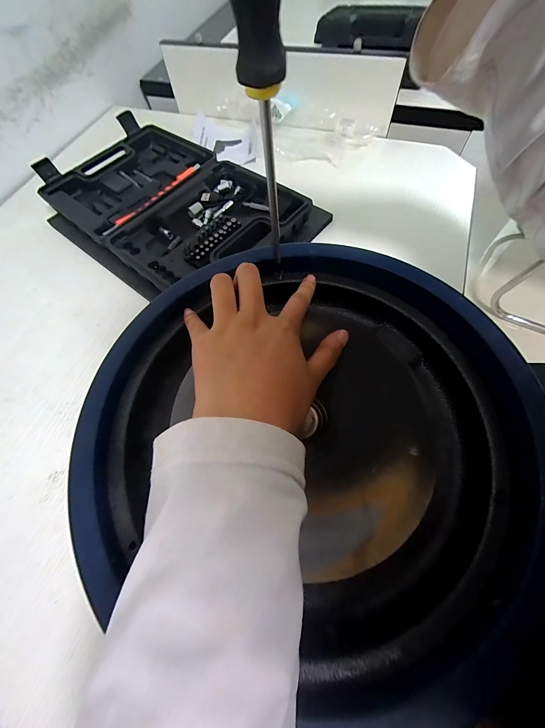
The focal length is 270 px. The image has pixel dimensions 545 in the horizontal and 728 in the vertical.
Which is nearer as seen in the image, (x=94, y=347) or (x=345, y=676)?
(x=345, y=676)

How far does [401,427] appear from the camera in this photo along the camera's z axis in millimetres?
186

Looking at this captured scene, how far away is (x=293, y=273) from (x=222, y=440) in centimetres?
18.1

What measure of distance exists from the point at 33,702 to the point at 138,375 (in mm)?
240

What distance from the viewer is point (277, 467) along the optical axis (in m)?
0.117

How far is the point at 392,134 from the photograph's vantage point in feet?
1.438

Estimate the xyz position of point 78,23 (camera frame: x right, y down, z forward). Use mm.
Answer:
(-333, -582, 466)

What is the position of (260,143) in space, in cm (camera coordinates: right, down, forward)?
(-2.0, -35.5, 43.8)

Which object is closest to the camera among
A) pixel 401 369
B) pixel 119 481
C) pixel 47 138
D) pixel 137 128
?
pixel 119 481

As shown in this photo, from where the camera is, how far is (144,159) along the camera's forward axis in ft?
1.428

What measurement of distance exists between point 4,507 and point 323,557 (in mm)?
284

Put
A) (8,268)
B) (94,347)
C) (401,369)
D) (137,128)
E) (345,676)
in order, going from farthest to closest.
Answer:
(137,128)
(8,268)
(94,347)
(401,369)
(345,676)

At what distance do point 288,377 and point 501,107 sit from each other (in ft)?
0.740

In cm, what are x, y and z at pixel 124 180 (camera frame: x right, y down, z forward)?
(-21.8, -27.0, 40.1)

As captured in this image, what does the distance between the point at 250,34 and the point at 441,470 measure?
262 millimetres

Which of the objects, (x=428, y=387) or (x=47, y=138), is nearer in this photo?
(x=428, y=387)

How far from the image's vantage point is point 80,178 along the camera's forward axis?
1.311ft

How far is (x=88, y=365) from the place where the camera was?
1.005ft

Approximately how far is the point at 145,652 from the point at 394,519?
5.44 inches

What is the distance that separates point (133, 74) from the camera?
0.579m

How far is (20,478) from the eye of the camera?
255mm

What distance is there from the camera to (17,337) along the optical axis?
1.065ft

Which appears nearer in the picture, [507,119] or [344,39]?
[507,119]
